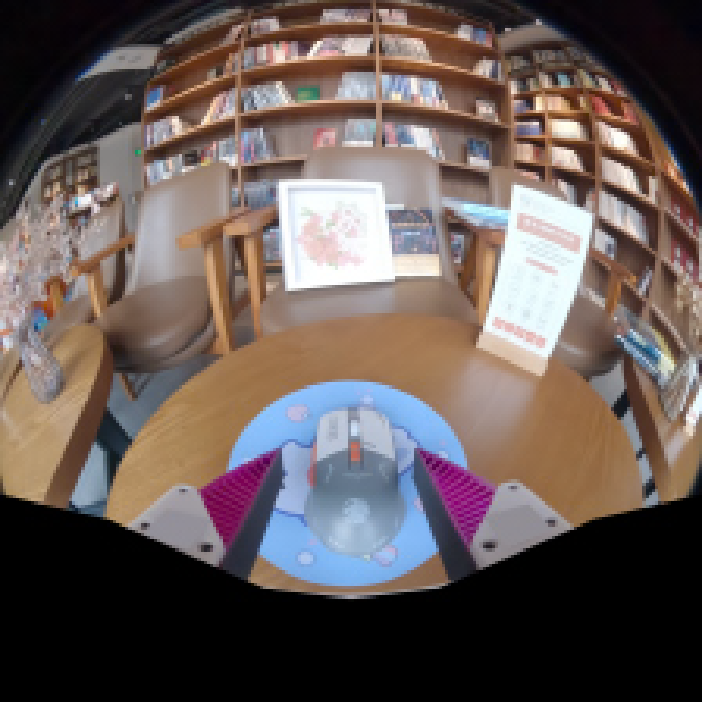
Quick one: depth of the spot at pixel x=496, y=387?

0.9 ft.

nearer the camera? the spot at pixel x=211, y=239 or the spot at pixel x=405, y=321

The spot at pixel x=405, y=321.

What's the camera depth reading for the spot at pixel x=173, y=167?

4.2 ft.

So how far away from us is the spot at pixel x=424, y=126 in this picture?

4.4 ft.

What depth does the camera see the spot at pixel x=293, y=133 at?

4.7 ft.

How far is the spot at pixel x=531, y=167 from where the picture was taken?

7.1 ft.

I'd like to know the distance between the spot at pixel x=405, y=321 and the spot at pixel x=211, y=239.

1.6 ft.

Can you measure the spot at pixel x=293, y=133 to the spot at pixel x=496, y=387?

6.6 ft.

